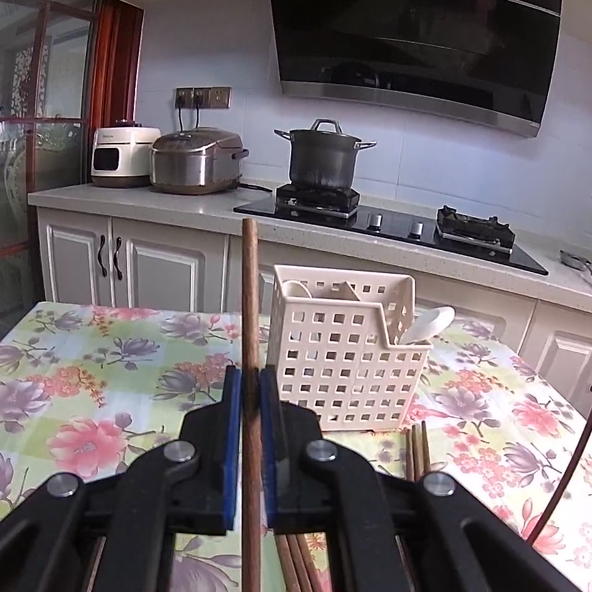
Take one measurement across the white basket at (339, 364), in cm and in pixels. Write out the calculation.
True size ≈ 16.1 cm
Edges: (343, 430), (355, 271)
Size in pixels = √((355 - 343)² + (430 - 271)²) = 159 px
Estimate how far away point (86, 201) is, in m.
1.043
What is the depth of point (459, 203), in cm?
116.8
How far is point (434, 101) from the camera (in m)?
1.013
